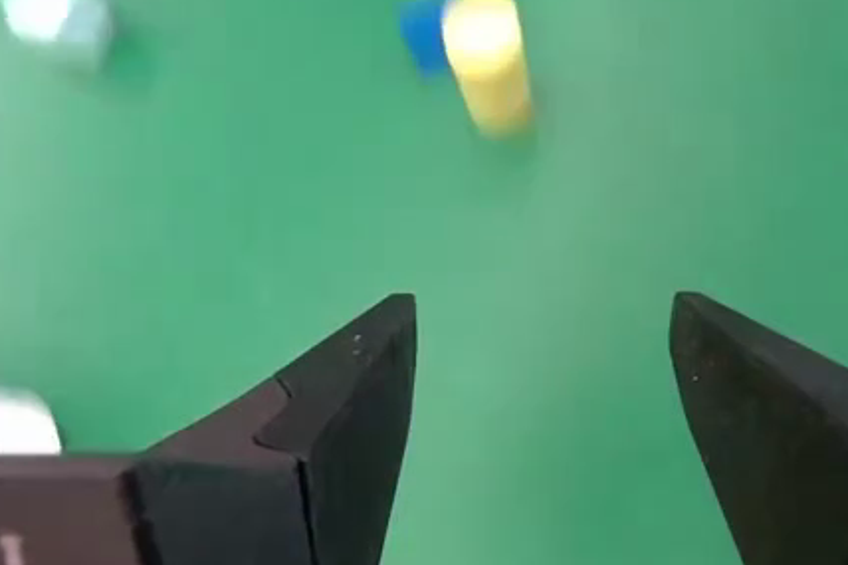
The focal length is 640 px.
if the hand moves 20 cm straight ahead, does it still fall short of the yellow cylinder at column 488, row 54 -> no
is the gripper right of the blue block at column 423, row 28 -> yes
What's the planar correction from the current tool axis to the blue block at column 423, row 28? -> 3.9 cm left, 3.8 cm up.
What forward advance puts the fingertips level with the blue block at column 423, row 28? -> 20.5 cm forward.
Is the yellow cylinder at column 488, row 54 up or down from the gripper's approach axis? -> Up.
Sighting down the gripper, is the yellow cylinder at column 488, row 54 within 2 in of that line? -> yes
